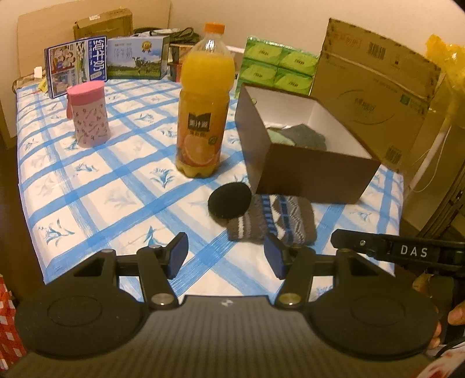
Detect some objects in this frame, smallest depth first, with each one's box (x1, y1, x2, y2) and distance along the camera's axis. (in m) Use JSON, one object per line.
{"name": "orange juice bottle", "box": [176, 23, 235, 177], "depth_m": 0.291}
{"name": "gray folded sock", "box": [227, 195, 316, 245], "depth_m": 0.329}
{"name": "black round object", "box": [208, 182, 252, 219], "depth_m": 0.334}
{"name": "cardboard box", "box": [235, 84, 380, 204], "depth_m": 0.351}
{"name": "pink cup", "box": [67, 80, 110, 147], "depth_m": 0.361}
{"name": "cardboard box", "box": [310, 19, 440, 170], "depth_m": 0.490}
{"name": "blue milk carton box", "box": [44, 36, 107, 98], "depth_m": 0.623}
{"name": "green tissue pack", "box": [235, 37, 318, 98], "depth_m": 0.674}
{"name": "cardboard box", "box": [169, 44, 195, 64], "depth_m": 0.773}
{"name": "cardboard box", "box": [107, 36, 169, 79], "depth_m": 0.781}
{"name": "cardboard box", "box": [73, 8, 133, 40], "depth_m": 1.043}

